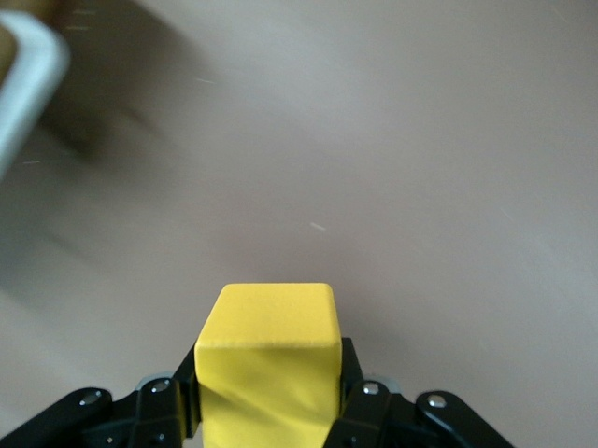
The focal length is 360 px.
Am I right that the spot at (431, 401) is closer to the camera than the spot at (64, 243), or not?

yes

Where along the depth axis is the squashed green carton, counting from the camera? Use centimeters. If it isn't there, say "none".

none

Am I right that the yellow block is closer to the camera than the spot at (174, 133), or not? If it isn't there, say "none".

yes

